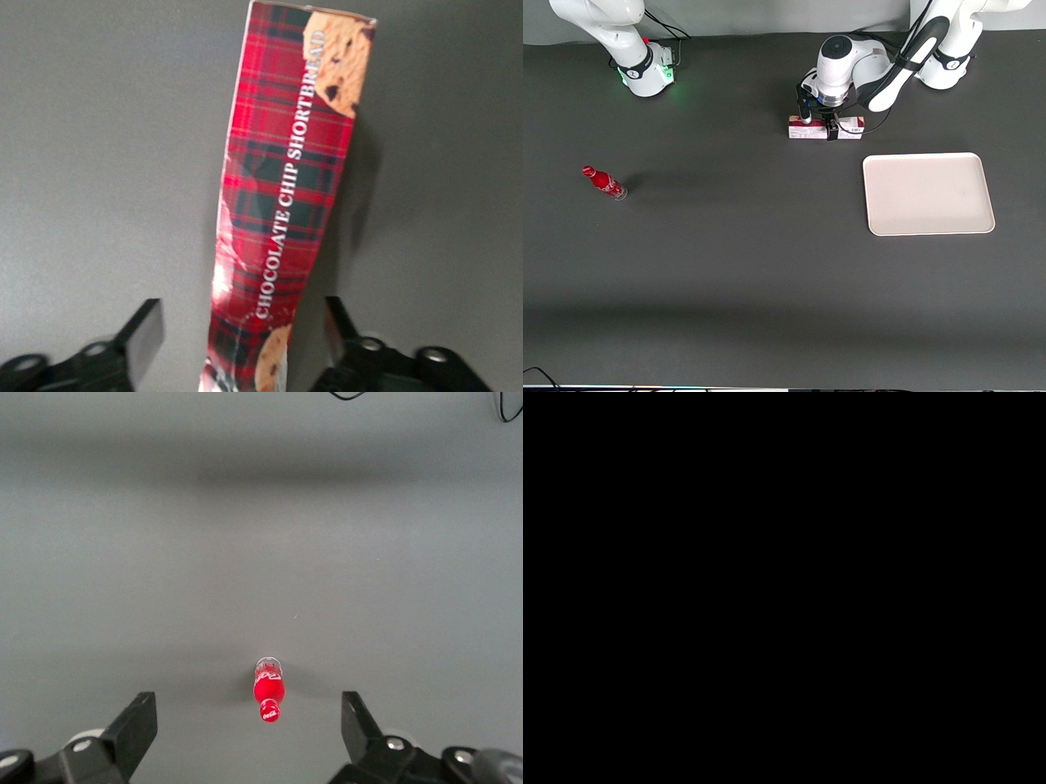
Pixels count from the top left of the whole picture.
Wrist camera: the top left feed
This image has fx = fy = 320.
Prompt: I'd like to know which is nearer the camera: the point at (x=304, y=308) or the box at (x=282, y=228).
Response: box at (x=282, y=228)

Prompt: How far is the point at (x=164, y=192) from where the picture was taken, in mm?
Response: 185

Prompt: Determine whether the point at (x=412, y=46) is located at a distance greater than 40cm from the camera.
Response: nope

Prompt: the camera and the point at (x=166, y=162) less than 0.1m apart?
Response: nope

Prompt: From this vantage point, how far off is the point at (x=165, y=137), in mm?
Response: 180

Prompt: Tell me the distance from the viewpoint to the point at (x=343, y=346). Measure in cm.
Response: 11.3

